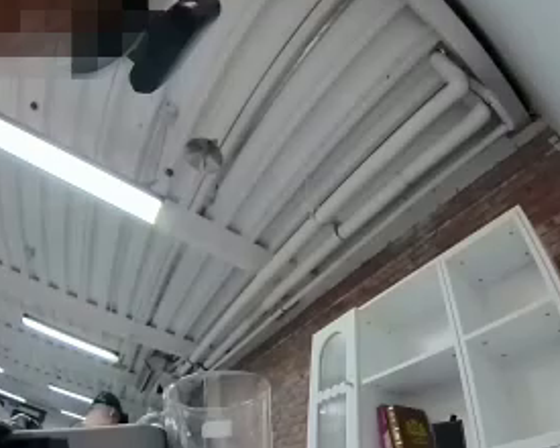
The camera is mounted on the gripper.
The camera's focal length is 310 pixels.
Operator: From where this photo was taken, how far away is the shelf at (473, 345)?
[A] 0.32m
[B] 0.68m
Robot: [B]
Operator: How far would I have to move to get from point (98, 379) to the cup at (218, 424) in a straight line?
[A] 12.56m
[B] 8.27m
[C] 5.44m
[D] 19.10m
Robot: [C]
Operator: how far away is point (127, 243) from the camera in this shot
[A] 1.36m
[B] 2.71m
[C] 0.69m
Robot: [B]
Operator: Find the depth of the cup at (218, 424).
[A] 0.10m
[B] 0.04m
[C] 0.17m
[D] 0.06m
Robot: [C]
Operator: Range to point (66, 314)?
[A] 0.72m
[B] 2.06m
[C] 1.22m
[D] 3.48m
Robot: [D]
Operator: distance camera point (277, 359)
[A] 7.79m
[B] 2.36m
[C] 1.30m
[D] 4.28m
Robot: [B]
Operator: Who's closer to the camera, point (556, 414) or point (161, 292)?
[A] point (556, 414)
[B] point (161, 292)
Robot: [A]
